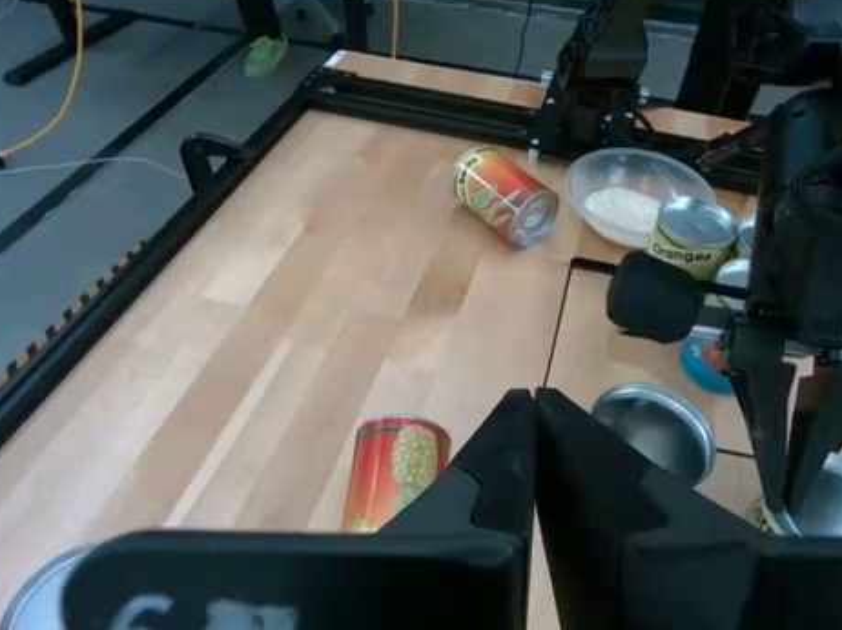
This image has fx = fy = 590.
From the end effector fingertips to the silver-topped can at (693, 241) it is 0.432 meters.
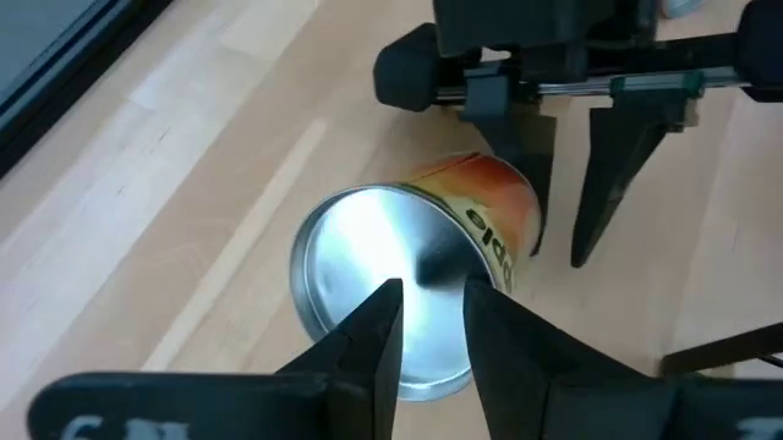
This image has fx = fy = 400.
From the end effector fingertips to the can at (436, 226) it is 0.022 meters.
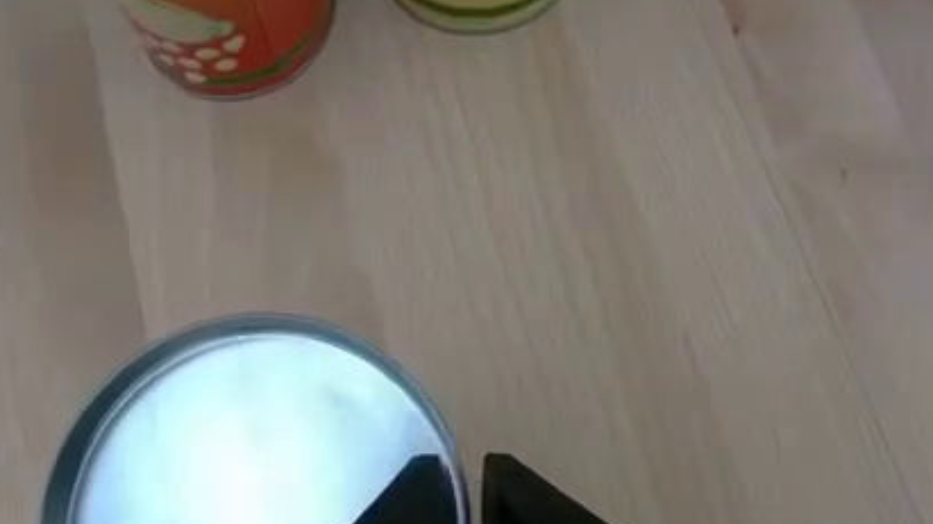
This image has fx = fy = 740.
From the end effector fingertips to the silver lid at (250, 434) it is 0.033 meters.
